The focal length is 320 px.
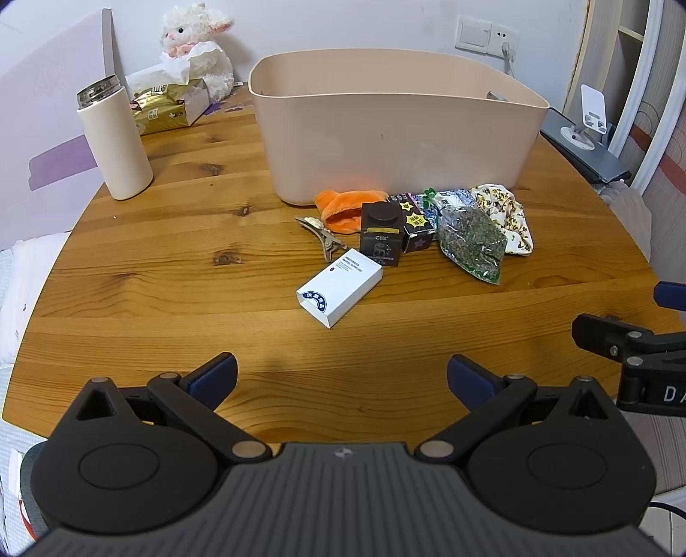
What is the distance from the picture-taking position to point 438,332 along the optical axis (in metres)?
0.22

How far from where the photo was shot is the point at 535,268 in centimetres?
26.1

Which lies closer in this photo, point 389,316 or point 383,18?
point 389,316

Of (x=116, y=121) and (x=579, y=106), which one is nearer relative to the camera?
(x=116, y=121)

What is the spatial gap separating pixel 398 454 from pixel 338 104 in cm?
22.5

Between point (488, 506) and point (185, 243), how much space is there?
0.31 metres

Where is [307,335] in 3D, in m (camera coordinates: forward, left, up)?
(0.221, 0.025, -0.039)

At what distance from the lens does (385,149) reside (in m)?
0.25

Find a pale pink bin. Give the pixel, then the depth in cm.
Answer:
[398,128], 23.3 cm

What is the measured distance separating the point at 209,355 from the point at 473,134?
0.28 m

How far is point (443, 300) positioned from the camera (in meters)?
0.24

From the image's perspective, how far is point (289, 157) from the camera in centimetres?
24.8

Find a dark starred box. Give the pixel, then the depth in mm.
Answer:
(416, 226), 256 mm

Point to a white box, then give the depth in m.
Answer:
(338, 285), 0.228 m

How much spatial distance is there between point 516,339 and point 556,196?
0.25 m

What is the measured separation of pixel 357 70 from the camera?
1.175 ft

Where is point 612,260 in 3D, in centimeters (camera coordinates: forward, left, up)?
(27.1, -30.9, 2.3)

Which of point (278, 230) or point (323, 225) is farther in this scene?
point (278, 230)

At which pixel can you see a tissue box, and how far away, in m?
(169, 105), 0.428 m

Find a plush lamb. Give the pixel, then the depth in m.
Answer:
[197,43], 0.437 m

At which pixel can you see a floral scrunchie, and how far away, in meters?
[509,218], 0.273 meters

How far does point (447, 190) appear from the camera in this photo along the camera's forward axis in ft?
0.98

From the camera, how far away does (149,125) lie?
0.44 meters
